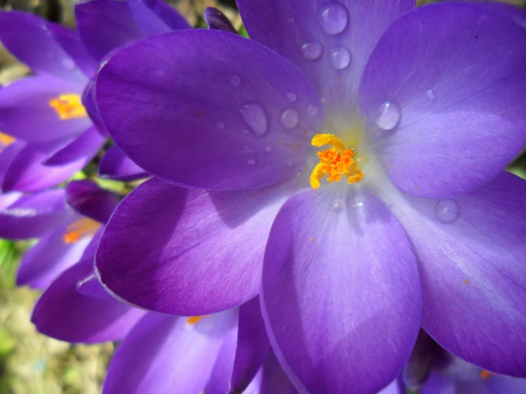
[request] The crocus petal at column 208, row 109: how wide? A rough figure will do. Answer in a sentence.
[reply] Measured across, the crocus petal at column 208, row 109 comes to 22 mm.
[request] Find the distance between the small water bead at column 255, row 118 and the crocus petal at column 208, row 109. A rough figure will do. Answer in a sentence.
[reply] The 3D distance between the small water bead at column 255, row 118 and the crocus petal at column 208, row 109 comes to 8 mm.
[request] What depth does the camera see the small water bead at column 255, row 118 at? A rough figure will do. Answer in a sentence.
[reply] In camera coordinates, the small water bead at column 255, row 118 has a depth of 102 mm.
